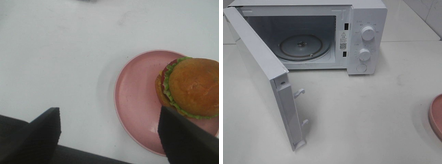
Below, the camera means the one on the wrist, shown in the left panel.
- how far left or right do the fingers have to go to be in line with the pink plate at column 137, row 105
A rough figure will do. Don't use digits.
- Right by fifty-eight millimetres.
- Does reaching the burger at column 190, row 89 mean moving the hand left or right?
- Right.
